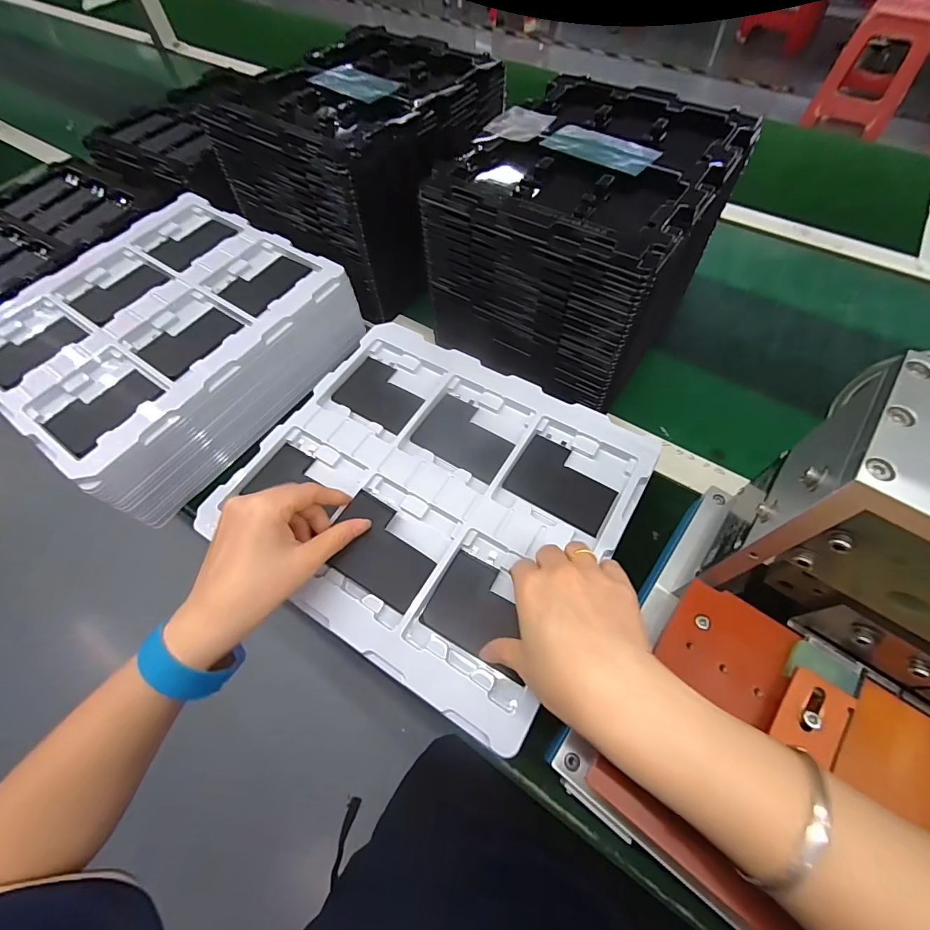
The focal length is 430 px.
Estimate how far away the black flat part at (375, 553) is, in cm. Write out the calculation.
Edge pixels: (339, 517), (428, 577)
Physical span ~ 8.6 cm
Apparent span = sqrt((428 - 339)**2 + (577 - 517)**2) = 107 px
Depth = focal length * physical span / apparent span = 430 * 8.6 / 107 = 34.6 cm
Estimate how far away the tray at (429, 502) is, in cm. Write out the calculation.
Edge pixels: (198, 531), (523, 688)
Physical span ~ 31.6 cm
Apparent span = sqrt((523 - 198)**2 + (688 - 531)**2) = 361 px
Depth = focal length * physical span / apparent span = 430 * 31.6 / 361 = 37.6 cm
